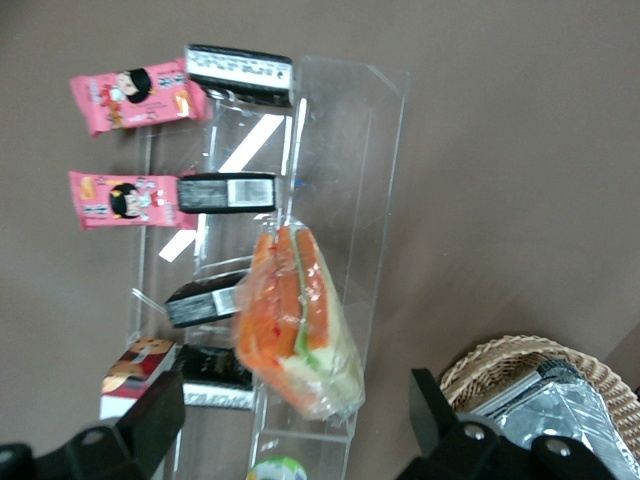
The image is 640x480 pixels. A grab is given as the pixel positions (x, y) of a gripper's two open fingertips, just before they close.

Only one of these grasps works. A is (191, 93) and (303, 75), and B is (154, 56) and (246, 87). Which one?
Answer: A

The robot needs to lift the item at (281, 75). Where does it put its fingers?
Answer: [[243, 117], [249, 45]]

